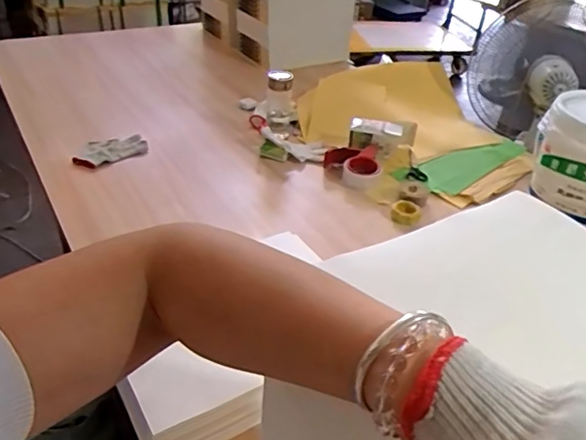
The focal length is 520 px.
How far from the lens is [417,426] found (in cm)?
22.5

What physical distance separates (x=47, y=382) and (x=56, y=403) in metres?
0.02

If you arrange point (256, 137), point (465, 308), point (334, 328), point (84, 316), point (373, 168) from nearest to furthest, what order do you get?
point (334, 328)
point (84, 316)
point (465, 308)
point (373, 168)
point (256, 137)

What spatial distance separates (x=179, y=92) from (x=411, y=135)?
75.7 centimetres

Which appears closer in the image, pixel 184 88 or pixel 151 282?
pixel 151 282

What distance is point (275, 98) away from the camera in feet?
4.92

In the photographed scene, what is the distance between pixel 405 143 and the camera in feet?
4.63

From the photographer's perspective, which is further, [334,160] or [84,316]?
[334,160]

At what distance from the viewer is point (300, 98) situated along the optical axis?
1625mm

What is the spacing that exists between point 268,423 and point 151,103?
54.47 inches

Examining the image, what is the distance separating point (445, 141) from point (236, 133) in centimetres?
60.2

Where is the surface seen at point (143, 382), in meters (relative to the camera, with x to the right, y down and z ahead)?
(-0.192, 0.207, 0.663)

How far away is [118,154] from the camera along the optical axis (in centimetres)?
134.0

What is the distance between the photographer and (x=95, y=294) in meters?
0.30

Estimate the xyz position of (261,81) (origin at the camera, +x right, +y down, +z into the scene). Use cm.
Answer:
(-9.5, -41.7, 155.9)

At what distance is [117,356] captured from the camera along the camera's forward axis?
292 millimetres

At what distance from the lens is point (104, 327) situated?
293mm

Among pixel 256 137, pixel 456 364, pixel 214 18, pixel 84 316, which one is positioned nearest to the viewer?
pixel 456 364

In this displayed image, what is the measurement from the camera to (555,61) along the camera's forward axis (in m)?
1.41

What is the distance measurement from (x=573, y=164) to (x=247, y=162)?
2.531 ft

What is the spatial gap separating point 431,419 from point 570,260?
0.23m

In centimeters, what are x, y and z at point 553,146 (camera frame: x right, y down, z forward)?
(57.1, -16.2, 113.7)

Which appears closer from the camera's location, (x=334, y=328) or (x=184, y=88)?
(x=334, y=328)
